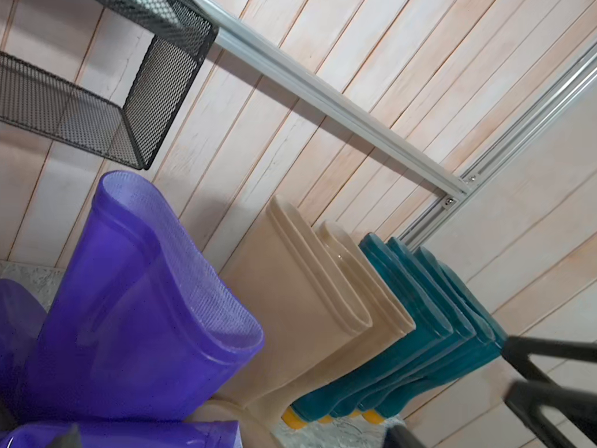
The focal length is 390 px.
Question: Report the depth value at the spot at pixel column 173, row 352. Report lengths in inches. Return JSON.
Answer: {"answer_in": 8.6}

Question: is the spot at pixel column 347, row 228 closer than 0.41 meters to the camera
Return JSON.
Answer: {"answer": false}

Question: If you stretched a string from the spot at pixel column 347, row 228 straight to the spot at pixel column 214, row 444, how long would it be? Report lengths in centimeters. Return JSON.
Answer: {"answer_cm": 60.1}

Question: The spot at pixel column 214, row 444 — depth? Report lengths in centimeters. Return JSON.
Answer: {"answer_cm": 24.8}

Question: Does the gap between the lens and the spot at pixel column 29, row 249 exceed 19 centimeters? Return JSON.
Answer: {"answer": true}

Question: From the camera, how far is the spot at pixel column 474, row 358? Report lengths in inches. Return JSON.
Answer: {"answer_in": 25.1}

